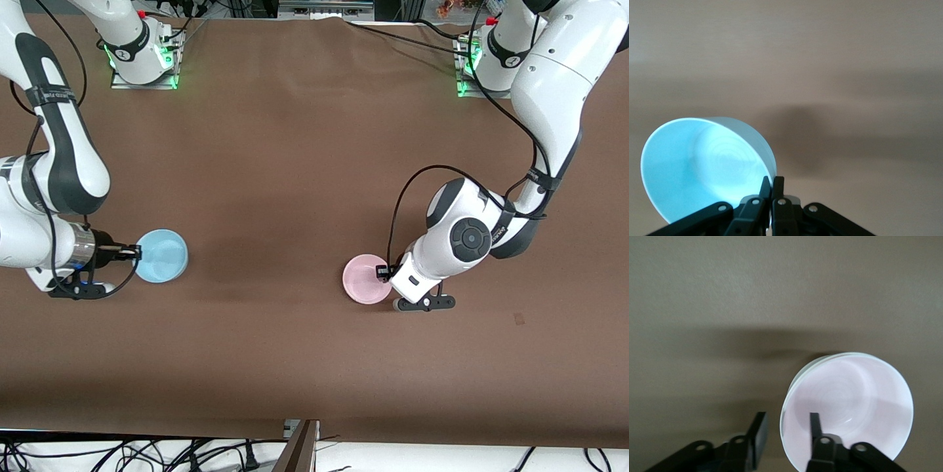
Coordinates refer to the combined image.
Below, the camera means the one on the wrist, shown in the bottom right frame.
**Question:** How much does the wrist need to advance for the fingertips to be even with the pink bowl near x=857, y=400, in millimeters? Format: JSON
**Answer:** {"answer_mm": 57}

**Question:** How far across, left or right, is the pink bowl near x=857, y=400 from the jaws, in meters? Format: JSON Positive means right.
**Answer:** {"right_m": 0.07}

